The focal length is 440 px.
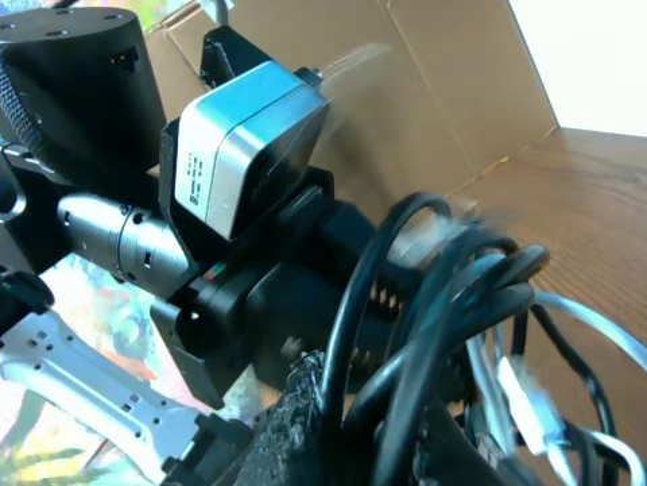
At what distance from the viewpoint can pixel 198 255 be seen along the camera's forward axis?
0.168 metres

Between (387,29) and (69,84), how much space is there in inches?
32.31

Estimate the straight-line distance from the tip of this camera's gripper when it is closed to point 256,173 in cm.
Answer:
6.8

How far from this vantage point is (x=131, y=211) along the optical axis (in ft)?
0.680

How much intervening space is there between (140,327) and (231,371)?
0.951 meters

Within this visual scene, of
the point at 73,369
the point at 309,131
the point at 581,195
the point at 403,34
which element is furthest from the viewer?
the point at 403,34

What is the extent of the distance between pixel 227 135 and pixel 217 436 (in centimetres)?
38.4

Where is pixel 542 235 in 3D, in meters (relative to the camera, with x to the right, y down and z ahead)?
(0.345, -0.012, 0.666)

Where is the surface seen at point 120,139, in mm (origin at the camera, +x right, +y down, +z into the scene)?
(-85, -44, 189)

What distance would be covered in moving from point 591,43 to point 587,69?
56 mm

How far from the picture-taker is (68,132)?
0.182 m

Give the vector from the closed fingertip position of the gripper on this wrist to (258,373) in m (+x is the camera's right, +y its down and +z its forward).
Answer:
(-0.032, 0.018, 0.085)

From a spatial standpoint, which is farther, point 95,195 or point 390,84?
point 390,84

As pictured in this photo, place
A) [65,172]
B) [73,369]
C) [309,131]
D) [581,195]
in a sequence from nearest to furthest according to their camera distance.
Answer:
[309,131] → [65,172] → [73,369] → [581,195]

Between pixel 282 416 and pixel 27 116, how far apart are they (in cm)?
17.0

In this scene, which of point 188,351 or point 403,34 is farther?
point 403,34

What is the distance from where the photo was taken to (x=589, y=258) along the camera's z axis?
564 millimetres

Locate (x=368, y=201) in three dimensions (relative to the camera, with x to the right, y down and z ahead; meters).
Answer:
(0.102, -0.092, 0.977)

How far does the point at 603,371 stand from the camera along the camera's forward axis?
42.3 centimetres

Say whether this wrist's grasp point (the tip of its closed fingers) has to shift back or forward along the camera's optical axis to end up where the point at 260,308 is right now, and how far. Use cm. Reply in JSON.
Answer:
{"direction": "forward", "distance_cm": 5.8}

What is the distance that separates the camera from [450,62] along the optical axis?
2.948ft

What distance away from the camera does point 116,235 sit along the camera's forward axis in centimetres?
20.7

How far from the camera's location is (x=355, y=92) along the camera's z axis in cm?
90.3

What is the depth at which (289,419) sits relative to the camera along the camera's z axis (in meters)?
0.073

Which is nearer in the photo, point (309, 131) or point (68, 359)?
point (309, 131)

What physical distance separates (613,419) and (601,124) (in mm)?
653

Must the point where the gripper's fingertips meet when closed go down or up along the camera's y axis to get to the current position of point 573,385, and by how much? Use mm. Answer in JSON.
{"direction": "down", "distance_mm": 111}
